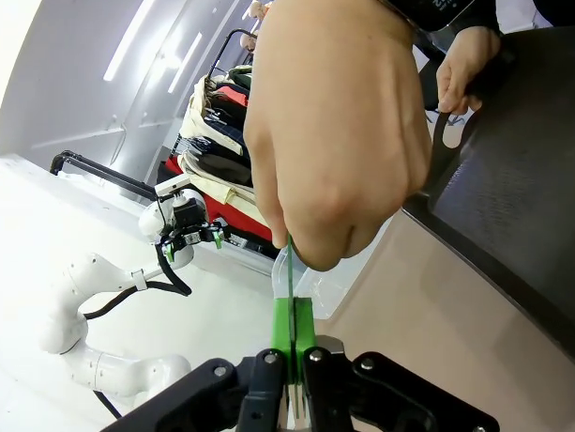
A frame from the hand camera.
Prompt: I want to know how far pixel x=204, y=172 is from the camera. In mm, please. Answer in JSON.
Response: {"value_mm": 1759}

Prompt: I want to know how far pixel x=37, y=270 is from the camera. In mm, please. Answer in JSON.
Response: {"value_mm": 1604}

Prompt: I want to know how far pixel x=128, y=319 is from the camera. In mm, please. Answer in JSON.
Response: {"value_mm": 1752}

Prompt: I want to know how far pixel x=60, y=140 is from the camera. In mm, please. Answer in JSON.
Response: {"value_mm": 2333}

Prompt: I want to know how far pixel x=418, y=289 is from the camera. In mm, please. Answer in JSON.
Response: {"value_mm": 426}

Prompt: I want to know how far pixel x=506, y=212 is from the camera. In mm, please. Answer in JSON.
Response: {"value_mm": 275}

